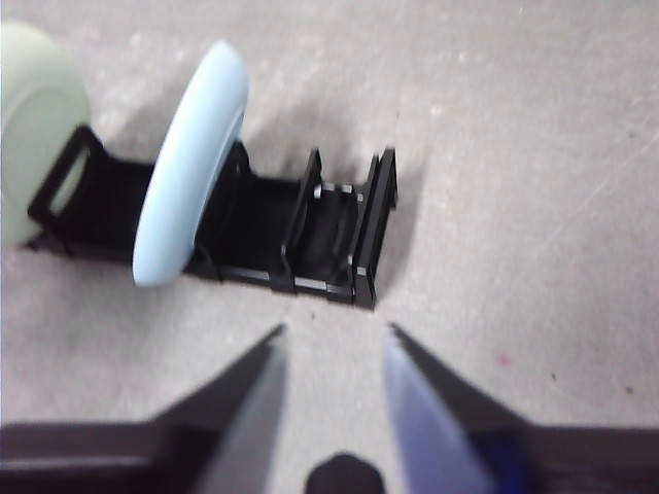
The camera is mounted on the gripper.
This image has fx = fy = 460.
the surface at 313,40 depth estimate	565 mm.
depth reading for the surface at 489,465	67 mm.
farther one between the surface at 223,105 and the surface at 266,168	The surface at 266,168.
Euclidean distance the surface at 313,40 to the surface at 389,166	276 mm.
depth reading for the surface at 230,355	396 mm.
